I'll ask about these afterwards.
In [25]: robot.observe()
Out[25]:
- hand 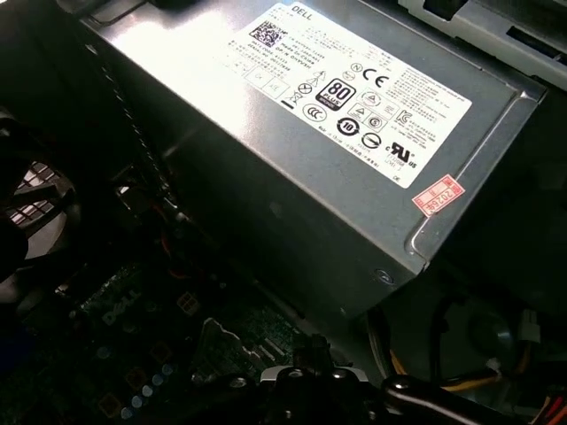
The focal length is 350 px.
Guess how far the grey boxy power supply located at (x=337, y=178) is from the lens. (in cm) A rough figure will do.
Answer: 10
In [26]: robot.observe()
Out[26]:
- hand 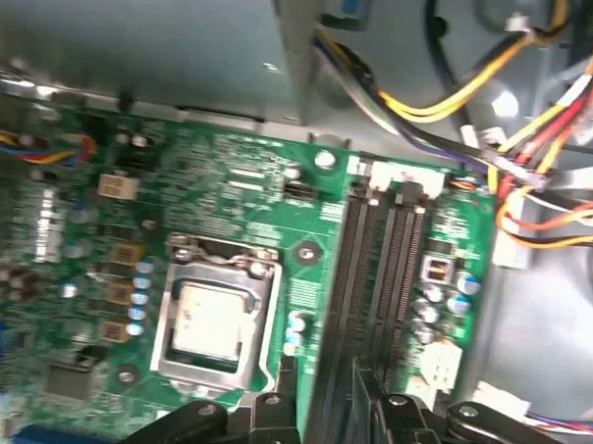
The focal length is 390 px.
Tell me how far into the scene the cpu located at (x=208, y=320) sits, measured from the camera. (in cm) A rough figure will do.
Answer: 18
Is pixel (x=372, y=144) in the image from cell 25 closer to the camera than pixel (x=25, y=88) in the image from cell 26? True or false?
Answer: true
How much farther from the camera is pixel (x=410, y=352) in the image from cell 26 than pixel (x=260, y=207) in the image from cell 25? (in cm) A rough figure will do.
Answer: 4
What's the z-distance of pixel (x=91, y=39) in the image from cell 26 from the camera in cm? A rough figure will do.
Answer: 11
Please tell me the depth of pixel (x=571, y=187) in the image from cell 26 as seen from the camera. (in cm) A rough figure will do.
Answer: 14
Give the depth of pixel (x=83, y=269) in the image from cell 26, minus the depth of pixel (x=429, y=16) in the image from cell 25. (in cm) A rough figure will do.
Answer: 6
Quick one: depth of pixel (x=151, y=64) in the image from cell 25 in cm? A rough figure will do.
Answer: 11
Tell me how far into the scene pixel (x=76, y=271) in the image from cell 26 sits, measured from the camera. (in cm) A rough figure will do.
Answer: 19
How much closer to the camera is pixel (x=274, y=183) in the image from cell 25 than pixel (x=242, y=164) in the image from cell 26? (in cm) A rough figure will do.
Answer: 7
